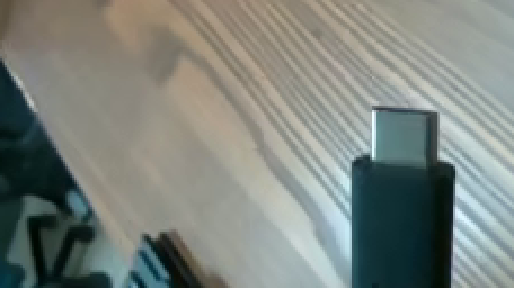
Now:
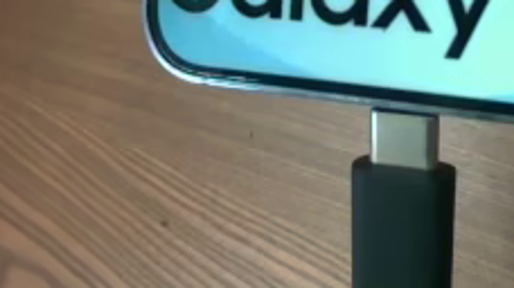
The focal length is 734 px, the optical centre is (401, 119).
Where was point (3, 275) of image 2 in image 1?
[174, 62]
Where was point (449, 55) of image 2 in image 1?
moved
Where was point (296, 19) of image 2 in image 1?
moved
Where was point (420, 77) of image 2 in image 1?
moved
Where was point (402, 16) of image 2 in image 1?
moved
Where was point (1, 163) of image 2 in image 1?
out of view
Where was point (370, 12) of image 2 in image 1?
moved
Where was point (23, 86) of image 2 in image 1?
out of view
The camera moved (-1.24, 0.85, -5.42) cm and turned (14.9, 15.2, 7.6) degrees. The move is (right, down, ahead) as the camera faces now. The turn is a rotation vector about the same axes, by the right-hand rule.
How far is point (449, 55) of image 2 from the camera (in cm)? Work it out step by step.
Match in image 1: it moved, so can't triangulate
Depth by eye: about 8.2 cm
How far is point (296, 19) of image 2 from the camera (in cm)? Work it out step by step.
Match in image 1: it moved, so can't triangulate
Depth by eye: about 8.7 cm
